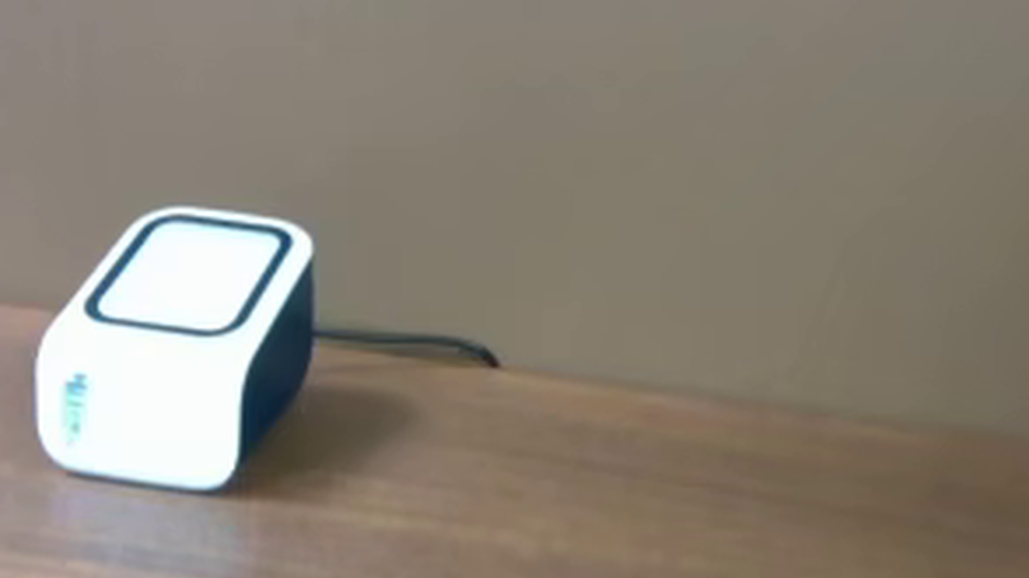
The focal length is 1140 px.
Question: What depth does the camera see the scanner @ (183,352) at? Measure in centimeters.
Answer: 47 cm.

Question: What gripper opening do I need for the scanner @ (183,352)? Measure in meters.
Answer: 0.11 m.

